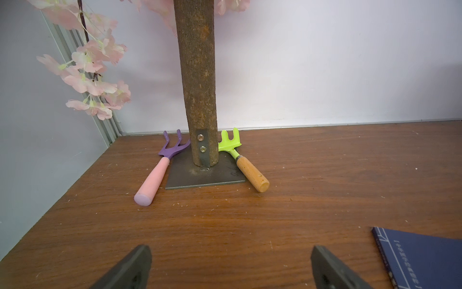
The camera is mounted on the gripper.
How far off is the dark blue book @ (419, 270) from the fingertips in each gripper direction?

right 208 mm, down 101 mm, forward 40 mm

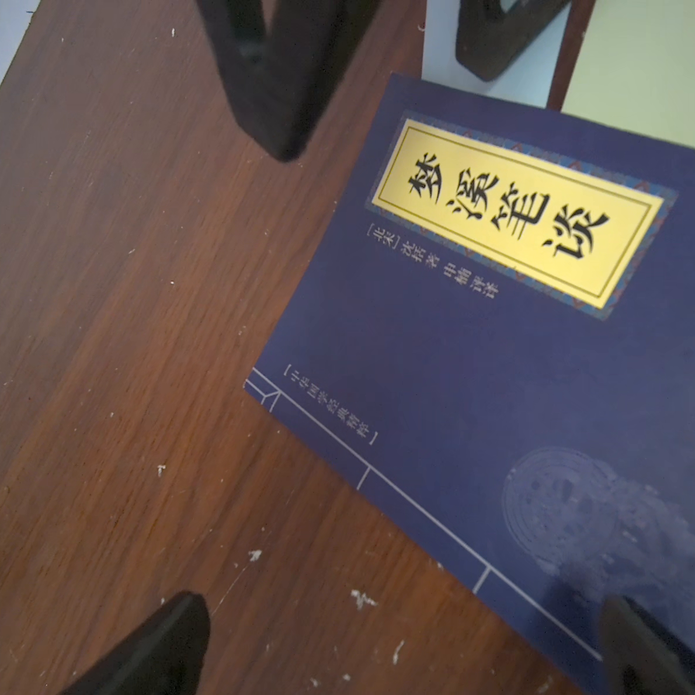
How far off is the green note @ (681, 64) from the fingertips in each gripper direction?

right 88 mm, up 112 mm, forward 88 mm

